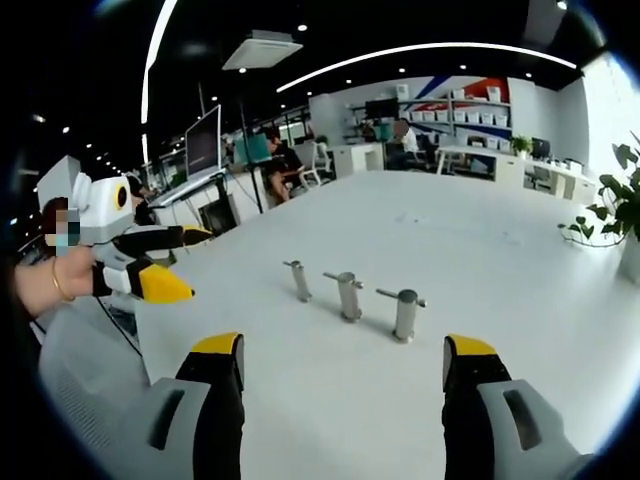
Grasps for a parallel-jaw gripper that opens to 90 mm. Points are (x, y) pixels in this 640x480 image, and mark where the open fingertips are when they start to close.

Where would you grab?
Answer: [[330, 294], [374, 300]]

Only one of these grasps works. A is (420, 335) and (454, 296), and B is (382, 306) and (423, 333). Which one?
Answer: B

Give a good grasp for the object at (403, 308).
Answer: [[379, 325], [435, 306]]

